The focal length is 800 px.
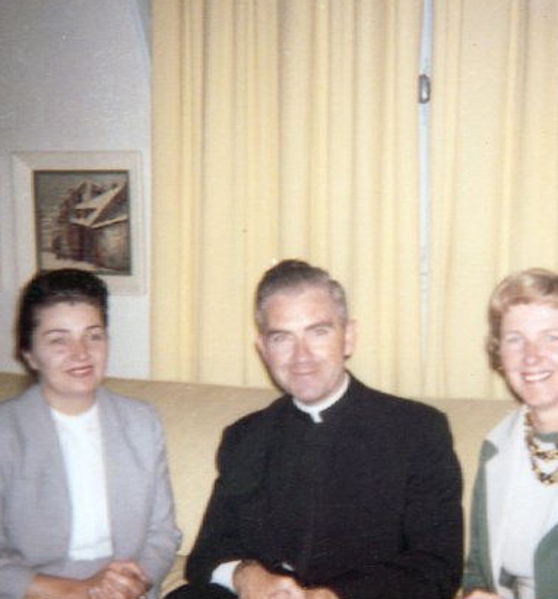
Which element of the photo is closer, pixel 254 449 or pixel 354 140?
pixel 254 449

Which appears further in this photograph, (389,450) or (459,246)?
(459,246)

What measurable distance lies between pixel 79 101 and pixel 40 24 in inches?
13.9

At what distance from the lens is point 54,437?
77.0 inches

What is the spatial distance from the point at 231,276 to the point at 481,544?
1501mm

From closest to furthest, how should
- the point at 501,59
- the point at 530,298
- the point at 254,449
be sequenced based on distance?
the point at 530,298 → the point at 254,449 → the point at 501,59

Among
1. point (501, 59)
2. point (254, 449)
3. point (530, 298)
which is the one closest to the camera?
point (530, 298)

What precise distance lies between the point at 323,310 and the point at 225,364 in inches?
43.9

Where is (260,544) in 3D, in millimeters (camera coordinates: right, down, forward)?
(-46, 611, 1954)

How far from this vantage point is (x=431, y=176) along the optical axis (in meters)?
2.70

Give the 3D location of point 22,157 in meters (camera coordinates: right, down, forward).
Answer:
(-1.05, -0.58, 3.38)

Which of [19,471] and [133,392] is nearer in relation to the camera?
[19,471]

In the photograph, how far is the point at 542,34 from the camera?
2.54 m

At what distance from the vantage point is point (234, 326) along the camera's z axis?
294 cm

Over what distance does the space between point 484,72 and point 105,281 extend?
1.64 meters

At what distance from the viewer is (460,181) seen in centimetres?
266

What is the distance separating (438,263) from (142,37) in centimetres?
144

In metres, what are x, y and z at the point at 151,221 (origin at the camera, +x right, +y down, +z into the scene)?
(-0.49, -0.30, 3.10)

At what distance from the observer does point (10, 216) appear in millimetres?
3437

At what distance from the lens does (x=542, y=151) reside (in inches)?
101

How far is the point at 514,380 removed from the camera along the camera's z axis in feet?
5.42

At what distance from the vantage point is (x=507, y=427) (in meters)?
1.78

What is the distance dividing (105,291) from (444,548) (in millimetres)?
1064
